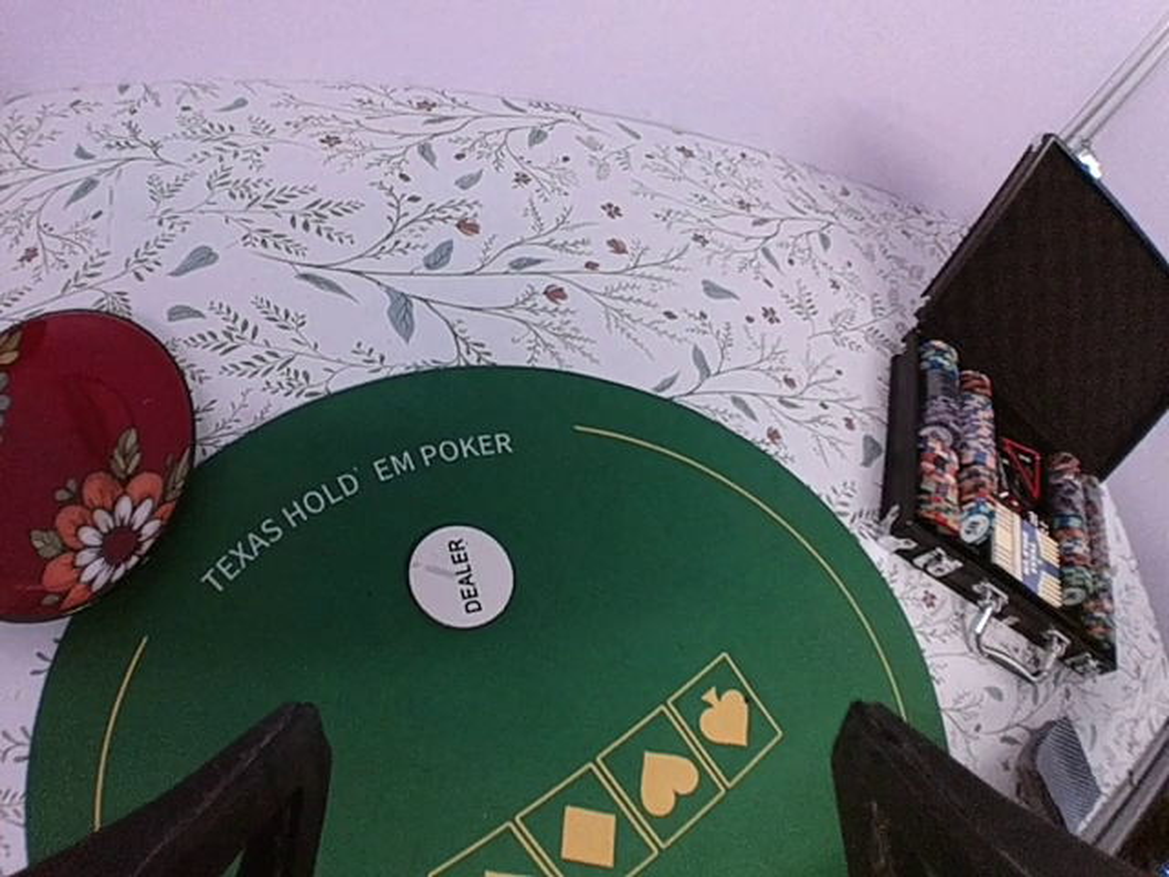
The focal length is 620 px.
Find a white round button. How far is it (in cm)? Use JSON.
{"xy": [461, 570], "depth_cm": 26.9}
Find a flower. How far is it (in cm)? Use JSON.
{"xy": [112, 528], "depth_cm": 21.6}
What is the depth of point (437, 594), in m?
0.26
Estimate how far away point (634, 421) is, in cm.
34.8
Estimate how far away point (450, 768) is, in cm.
22.7
